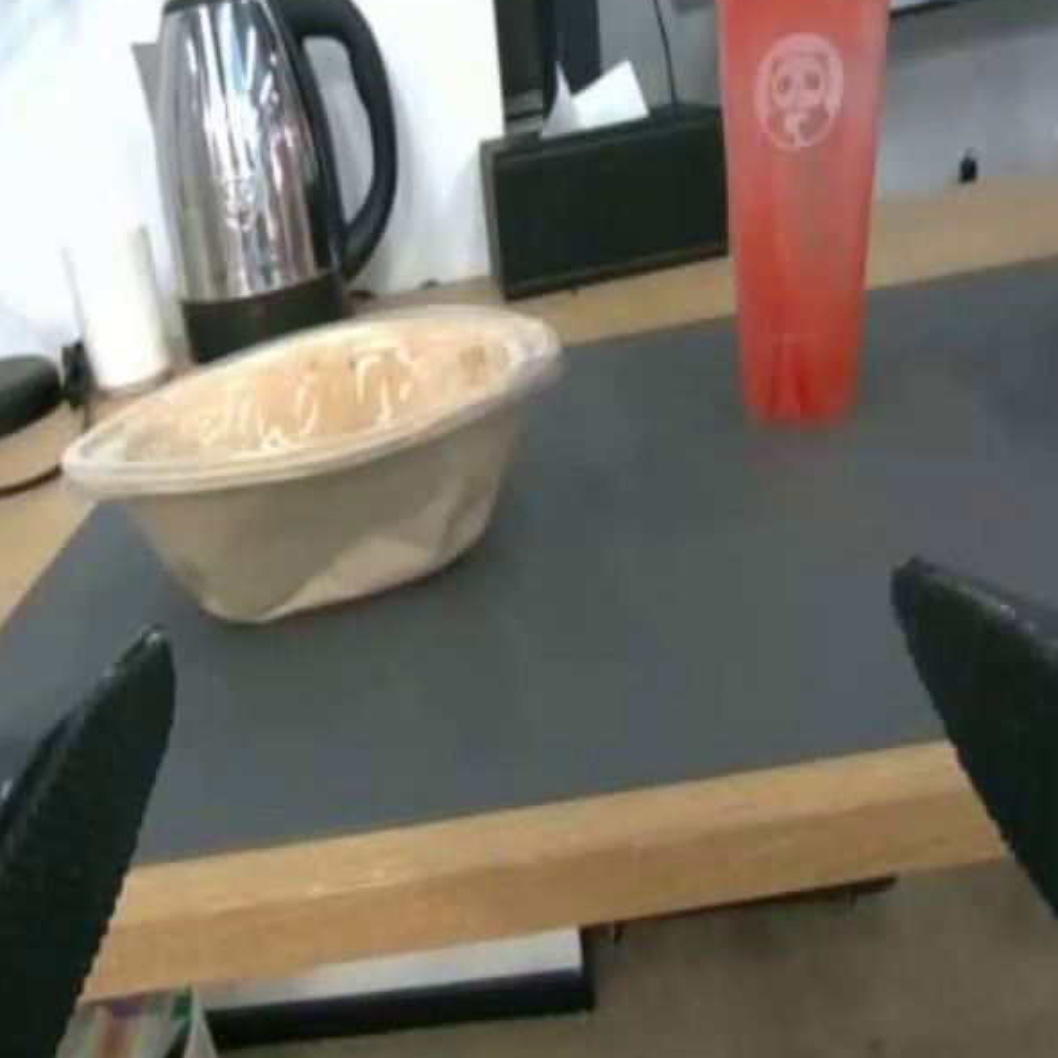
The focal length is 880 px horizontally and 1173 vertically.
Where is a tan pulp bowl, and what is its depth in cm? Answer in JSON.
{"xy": [323, 444], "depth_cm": 30.8}
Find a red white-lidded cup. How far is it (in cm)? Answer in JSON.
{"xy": [801, 158], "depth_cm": 39.7}
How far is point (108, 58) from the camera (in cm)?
81.5
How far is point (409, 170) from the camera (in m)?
0.844
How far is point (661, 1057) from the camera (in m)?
1.204
